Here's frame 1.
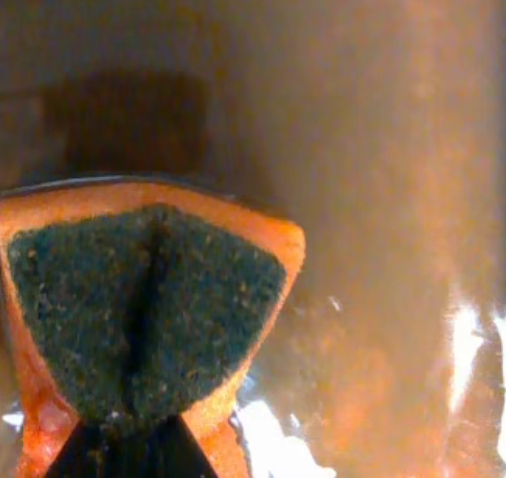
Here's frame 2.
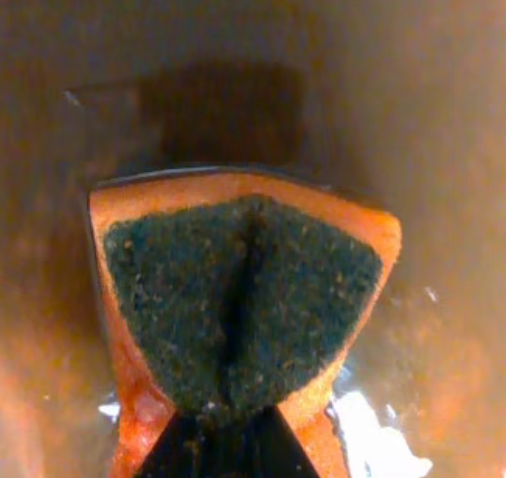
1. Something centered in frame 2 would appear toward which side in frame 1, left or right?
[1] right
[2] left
[2]
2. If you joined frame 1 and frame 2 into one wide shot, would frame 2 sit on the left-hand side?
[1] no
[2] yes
[2]
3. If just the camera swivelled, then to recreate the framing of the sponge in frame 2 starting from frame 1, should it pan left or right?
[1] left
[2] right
[1]
